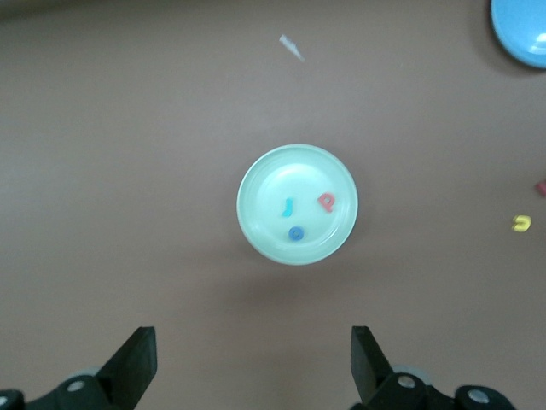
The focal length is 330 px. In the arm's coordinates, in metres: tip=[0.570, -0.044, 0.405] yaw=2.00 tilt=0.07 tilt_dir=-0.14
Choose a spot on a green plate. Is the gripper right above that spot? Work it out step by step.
Green plate: pixel (273, 176)
Where the gripper would land: (278, 210)
Error right in the picture ≈ -0.008 m
Error up in the picture ≈ 0.057 m
Picture right, in the arm's axes = (cos(yaw), sin(yaw)) = (cos(2.00), sin(2.00)) = (-0.416, 0.909)
Picture up, in the arm's axes = (-sin(yaw), cos(yaw)) = (-0.909, -0.416)
Move = error right · picture right + error up · picture up = -0.008 · (-0.416, 0.909) + 0.057 · (-0.909, -0.416) = (-0.048, -0.031) m
Goal = tip + move = (0.570, -0.044) + (-0.048, -0.031) = (0.522, -0.075) m
Distance to move = √((-0.048)² + (-0.031)²) = 0.057 m
Lined up (within 0.02 m)? 0.057 ≥ 0.02, so no
